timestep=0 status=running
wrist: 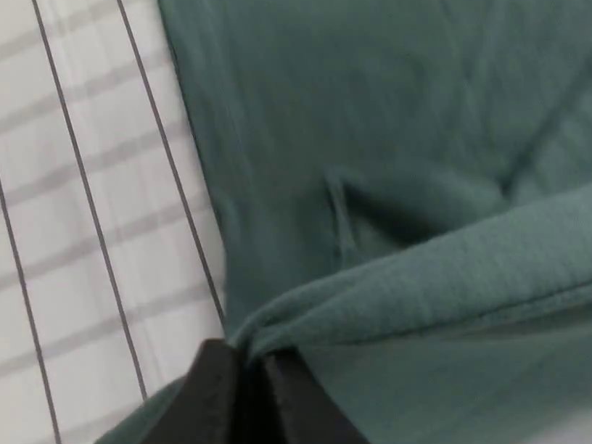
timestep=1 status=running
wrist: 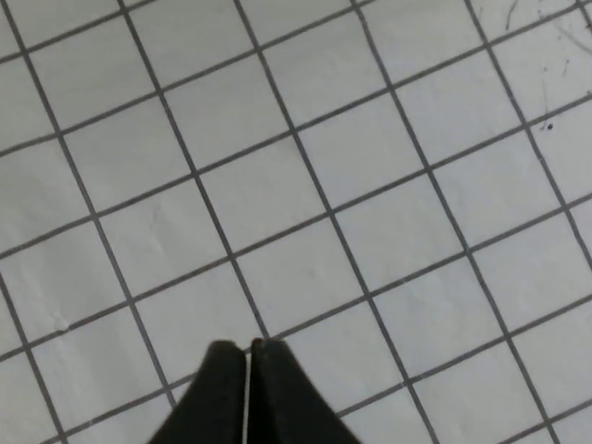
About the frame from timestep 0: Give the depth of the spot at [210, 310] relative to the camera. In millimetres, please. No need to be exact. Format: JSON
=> {"value_mm": 323}
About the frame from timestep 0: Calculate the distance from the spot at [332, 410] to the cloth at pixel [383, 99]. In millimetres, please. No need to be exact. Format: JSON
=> {"value_mm": 261}
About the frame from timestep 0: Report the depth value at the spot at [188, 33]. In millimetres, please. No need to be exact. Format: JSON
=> {"value_mm": 353}
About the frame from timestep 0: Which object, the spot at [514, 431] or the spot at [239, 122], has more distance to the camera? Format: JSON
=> {"value": "spot at [239, 122]"}
